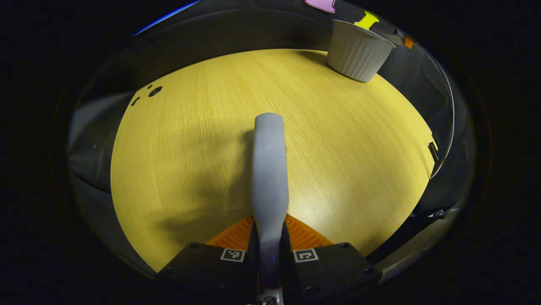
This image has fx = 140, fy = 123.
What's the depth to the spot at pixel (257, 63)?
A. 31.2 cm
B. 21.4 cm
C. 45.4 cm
A.
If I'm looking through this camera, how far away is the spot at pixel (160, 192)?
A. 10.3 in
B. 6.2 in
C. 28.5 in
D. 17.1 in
B.
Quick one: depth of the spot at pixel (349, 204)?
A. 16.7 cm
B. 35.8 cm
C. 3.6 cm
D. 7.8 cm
A.
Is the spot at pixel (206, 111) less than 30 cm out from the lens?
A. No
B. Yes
B.
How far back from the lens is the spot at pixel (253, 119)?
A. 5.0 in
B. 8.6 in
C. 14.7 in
B.
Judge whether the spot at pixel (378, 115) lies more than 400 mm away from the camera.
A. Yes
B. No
B.
